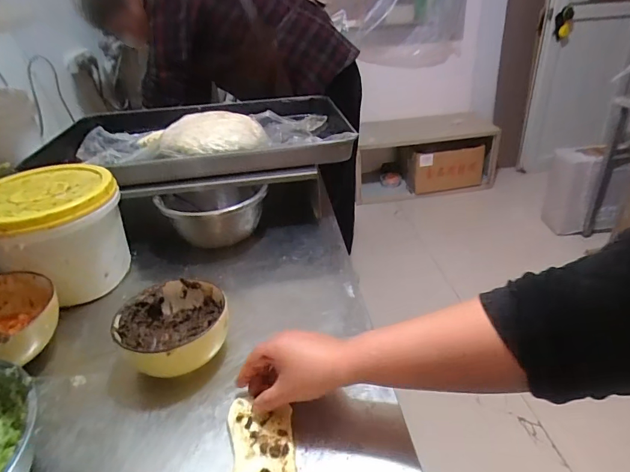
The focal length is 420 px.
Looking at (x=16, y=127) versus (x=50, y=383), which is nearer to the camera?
(x=50, y=383)

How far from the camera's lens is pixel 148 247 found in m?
0.753

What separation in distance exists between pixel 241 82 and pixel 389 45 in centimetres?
132.2

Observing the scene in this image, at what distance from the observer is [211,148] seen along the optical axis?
32.07 inches

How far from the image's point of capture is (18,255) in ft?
1.885

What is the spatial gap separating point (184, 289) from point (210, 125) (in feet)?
1.343

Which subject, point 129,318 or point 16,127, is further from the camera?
point 16,127

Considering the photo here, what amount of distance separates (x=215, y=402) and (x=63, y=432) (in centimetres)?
15.8

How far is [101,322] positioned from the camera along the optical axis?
621 millimetres

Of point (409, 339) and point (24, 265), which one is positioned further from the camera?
point (24, 265)

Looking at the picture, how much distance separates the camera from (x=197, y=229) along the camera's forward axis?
716 millimetres

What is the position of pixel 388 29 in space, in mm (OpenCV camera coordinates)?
(451, -1270, 2565)

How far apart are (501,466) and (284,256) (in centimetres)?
106.8

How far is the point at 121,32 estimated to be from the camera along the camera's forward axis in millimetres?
1513

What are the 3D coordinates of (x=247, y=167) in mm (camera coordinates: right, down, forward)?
(-119, -124, 767)

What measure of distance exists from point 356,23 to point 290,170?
2.119 meters

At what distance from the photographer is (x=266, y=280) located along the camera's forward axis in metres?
0.662

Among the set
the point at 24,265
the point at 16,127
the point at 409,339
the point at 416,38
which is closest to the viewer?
the point at 409,339

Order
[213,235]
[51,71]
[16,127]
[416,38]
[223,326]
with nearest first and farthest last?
[223,326] → [213,235] → [16,127] → [51,71] → [416,38]

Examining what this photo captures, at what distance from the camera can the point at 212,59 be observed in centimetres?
143.2

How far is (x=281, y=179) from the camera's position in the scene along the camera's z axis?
76.2 cm

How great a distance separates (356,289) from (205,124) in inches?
18.53

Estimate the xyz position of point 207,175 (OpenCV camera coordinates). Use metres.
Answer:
(-0.189, -0.109, 0.766)
